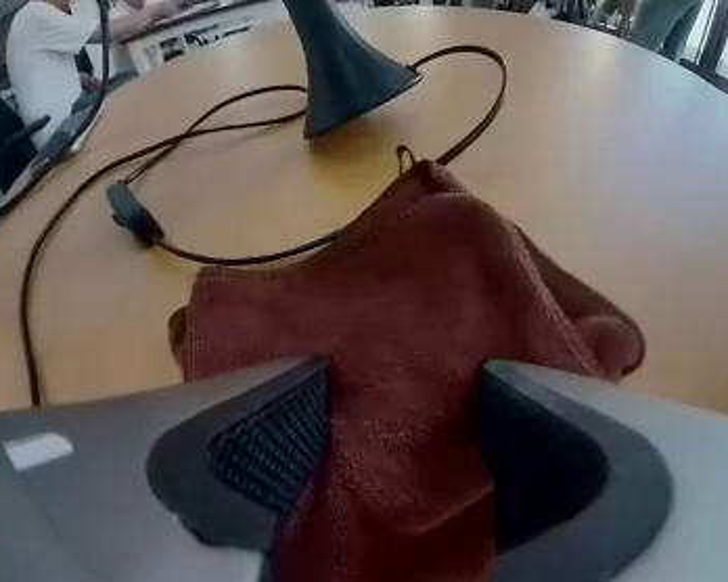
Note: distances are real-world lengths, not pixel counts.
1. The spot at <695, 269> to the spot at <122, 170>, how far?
16.8 inches.
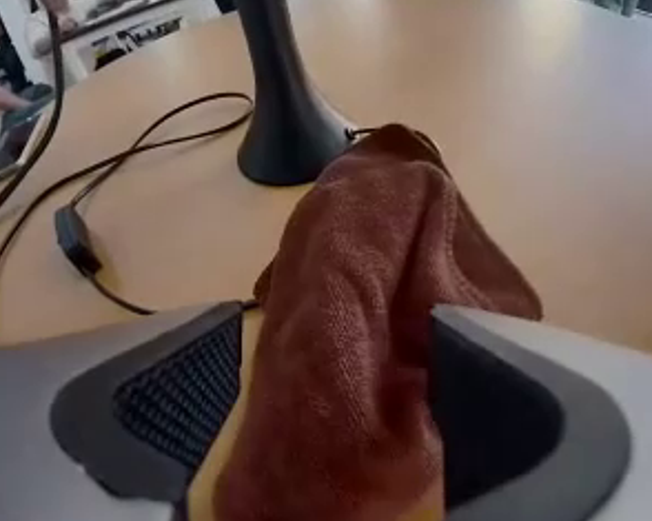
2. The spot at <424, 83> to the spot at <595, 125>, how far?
6.2 inches.
